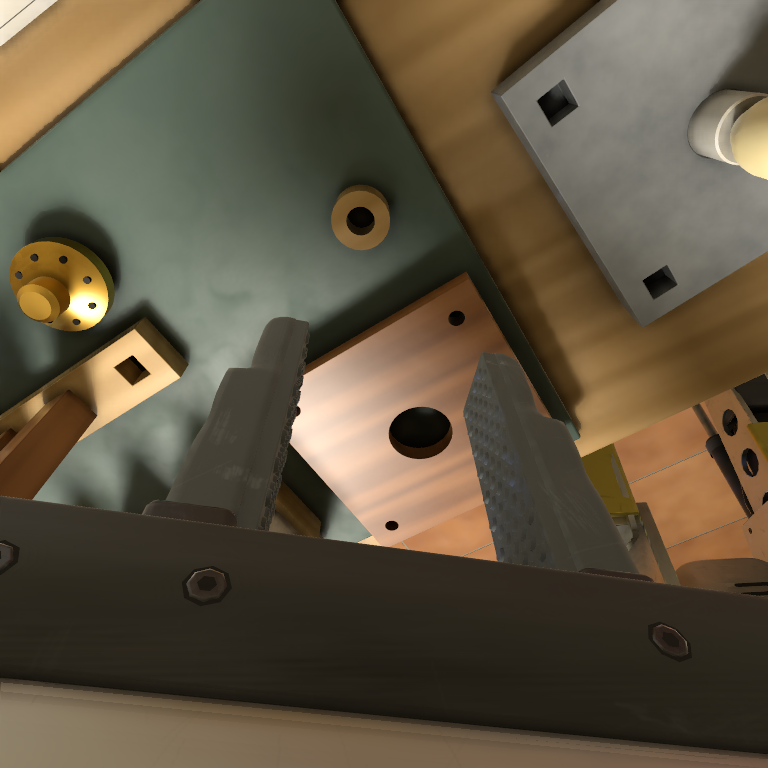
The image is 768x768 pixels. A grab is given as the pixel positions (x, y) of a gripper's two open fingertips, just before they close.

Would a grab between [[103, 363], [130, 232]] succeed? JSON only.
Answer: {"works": false, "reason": "slips"}

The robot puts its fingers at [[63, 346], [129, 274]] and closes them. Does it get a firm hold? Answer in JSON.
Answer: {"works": false, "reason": "slips"}

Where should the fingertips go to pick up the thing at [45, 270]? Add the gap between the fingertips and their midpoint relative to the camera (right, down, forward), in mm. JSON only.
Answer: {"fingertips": [[16, 321], [117, 243]], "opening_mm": 85, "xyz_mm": [-183, -58, 324]}

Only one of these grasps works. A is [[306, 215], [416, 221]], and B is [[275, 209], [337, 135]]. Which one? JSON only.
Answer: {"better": "A", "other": "misses"}

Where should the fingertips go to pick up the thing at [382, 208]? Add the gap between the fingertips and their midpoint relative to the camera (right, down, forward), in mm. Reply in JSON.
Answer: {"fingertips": [[314, 208], [409, 221]], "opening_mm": 53, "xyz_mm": [-12, -95, 316]}

